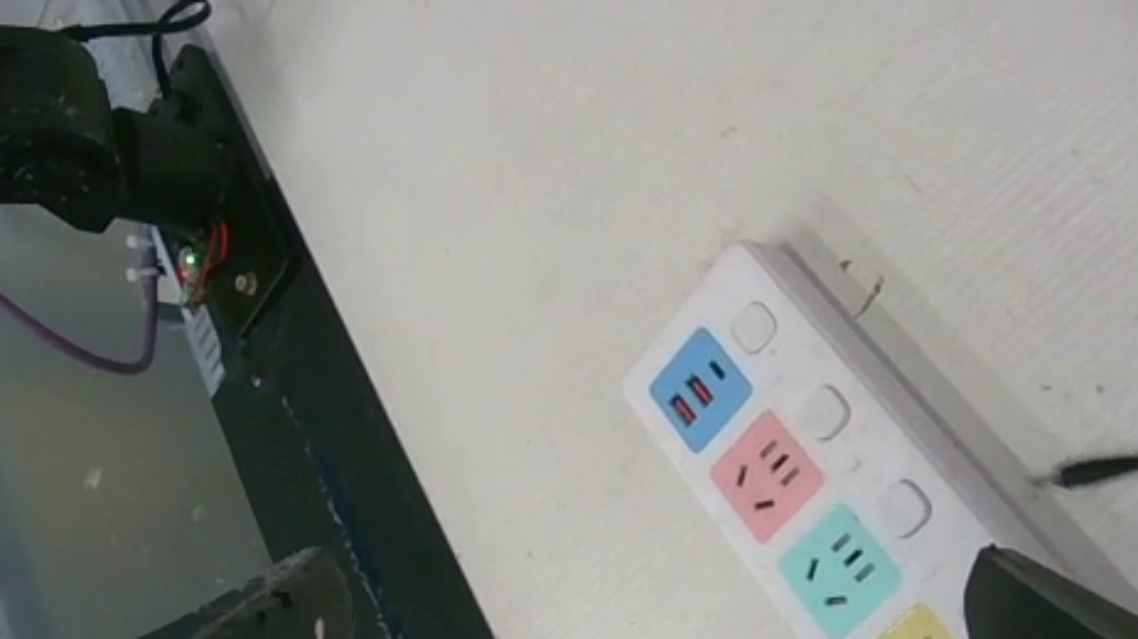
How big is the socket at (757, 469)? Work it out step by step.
Physical span ≈ 3.3 cm
Edges: (732, 444), (798, 510)
Apparent span = √((798 - 732)² + (510 - 444)²) = 93 px
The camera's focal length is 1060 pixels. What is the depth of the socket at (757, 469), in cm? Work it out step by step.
Depth = focal length · physical span / apparent span = 1060 · 3.3 / 93 = 37.6 cm
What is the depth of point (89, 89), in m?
0.538
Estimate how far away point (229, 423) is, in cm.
61.5
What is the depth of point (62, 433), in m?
0.758
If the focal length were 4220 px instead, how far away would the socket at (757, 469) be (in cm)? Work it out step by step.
Depth = focal length · physical span / apparent span = 4220 · 3.3 / 93 = 149.7 cm
